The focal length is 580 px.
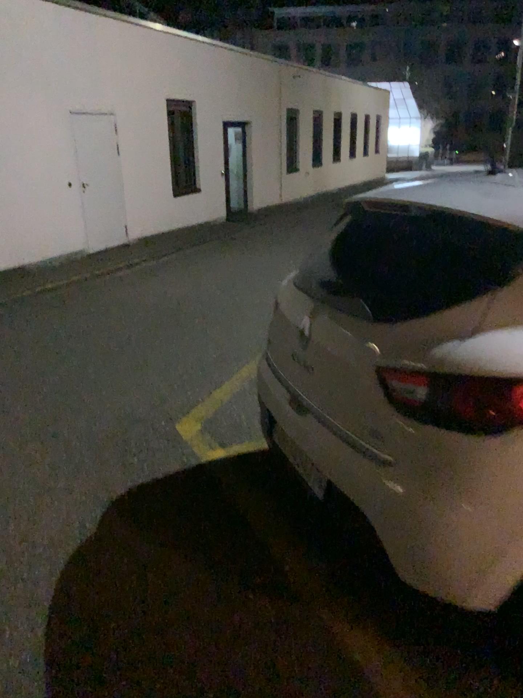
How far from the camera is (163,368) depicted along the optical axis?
451 cm

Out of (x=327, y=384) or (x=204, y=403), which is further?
(x=204, y=403)

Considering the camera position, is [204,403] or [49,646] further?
[204,403]

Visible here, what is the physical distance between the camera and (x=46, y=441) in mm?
3373

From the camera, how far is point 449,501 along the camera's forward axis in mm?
1408

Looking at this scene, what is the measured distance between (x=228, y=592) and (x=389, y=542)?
820 millimetres

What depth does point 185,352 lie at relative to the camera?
4.86 metres

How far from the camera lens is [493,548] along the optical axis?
4.44 ft

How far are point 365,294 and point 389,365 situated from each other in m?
0.30

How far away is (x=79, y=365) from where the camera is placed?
4.68 metres

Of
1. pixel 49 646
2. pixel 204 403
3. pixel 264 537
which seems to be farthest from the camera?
pixel 204 403

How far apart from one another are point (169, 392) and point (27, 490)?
51.9 inches

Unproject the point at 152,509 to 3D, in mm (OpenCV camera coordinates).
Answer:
(-494, 772, 2656)

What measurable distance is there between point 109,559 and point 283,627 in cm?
79

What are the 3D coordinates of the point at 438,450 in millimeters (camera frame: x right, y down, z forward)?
(444, 270, 1445)

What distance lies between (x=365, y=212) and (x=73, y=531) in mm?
1818

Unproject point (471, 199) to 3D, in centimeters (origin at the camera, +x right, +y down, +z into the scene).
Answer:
(68, -46, 186)

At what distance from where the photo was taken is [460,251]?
1.64 meters

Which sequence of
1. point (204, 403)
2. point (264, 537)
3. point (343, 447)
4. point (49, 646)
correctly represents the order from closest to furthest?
point (343, 447)
point (49, 646)
point (264, 537)
point (204, 403)

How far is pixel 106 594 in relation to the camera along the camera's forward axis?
2.13 meters

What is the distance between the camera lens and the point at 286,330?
2.27m

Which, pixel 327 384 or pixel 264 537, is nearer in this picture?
pixel 327 384

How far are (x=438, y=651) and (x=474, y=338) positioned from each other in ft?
3.38
